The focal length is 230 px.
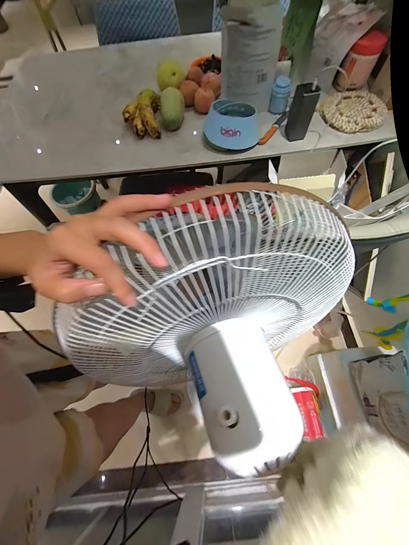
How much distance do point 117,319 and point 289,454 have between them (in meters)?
0.213

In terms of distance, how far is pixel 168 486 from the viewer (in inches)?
37.14

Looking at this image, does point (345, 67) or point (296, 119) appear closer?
point (296, 119)

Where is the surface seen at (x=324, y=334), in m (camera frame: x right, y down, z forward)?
(0.618, 0.319, 1.171)

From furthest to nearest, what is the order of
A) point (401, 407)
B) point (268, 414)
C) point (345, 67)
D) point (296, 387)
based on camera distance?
point (296, 387) → point (345, 67) → point (401, 407) → point (268, 414)

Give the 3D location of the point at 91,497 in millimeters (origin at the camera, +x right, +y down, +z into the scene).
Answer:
(-472, 938, 946)

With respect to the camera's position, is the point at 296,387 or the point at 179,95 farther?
the point at 296,387

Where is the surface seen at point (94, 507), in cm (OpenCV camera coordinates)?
(-43.9, 93.6, 90.6)

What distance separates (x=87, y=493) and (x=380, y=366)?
4.081 ft

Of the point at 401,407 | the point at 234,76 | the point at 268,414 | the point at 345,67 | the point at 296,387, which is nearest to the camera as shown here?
the point at 268,414

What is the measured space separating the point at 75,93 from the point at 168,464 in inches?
66.92

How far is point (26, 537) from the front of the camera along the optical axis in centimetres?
20.6

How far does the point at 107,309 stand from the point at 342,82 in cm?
101.2

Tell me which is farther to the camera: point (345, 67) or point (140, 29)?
point (140, 29)

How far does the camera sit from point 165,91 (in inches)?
28.55

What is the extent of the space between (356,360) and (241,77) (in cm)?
100.7

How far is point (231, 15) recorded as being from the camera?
1.949ft

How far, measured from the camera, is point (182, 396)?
1090 mm

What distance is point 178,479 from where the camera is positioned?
0.967m

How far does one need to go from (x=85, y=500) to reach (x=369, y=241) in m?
1.378

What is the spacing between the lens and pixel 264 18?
1.804 feet

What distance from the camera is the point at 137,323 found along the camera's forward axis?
226 millimetres

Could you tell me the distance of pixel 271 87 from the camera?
2.311 feet
